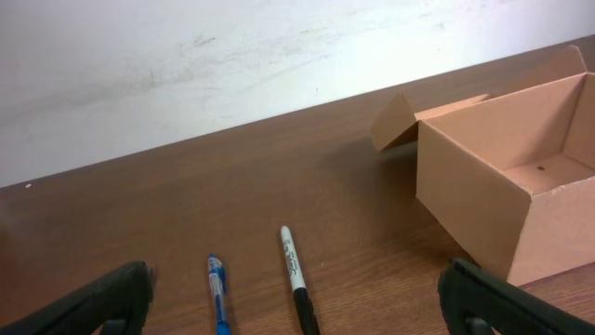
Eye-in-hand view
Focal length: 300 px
1. Suppose the gripper extends 70 mm forward. Do the fingertips end up beyond the point level with the blue pen near 216,265? Yes or no?
no
2. i want the blue pen near 216,265 where the marker near 304,307 is. how far left/right, up/down and forward/back in camera terms?
91 mm to the right / 17 mm down / 58 mm back
